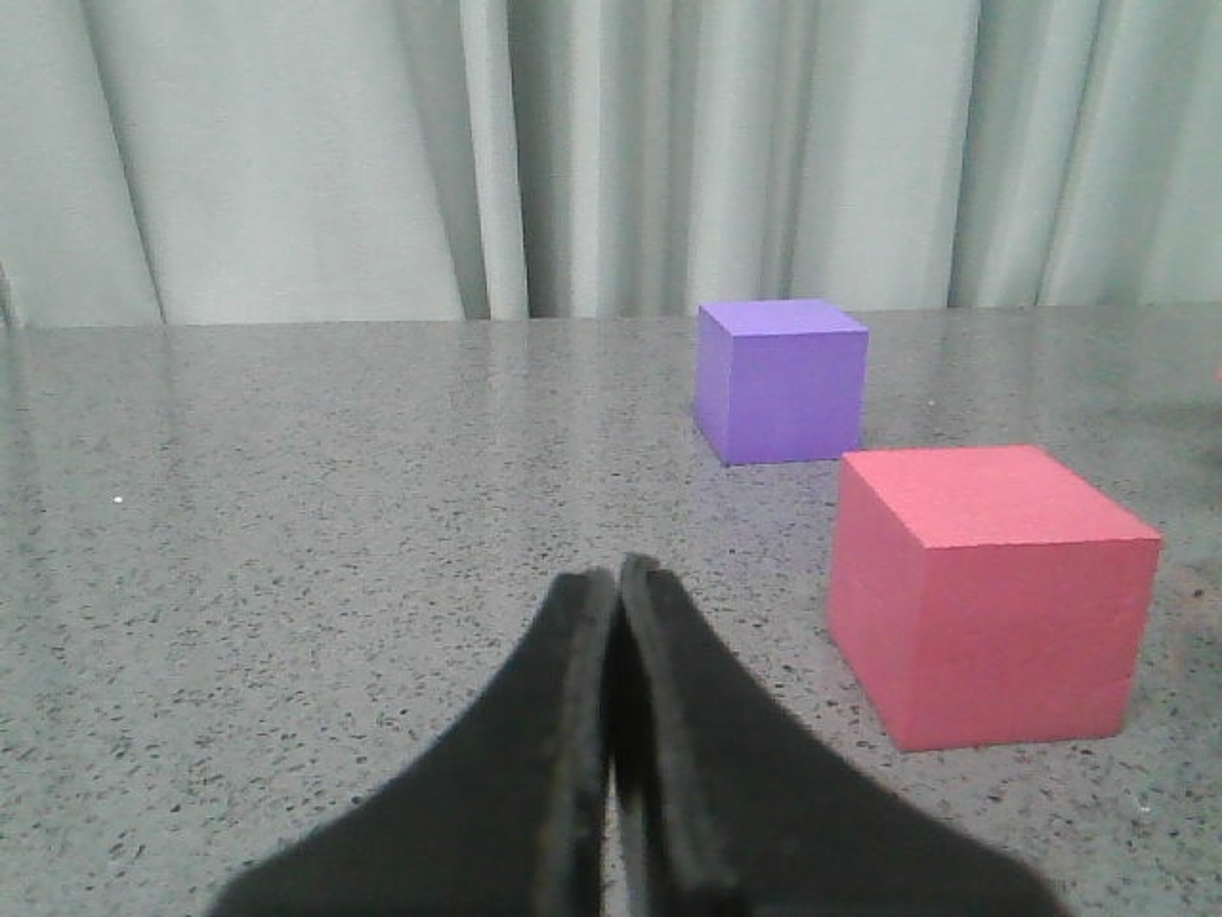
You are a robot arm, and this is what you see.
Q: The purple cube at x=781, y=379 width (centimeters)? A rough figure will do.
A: 8
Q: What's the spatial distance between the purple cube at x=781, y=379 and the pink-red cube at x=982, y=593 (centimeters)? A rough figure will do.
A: 19
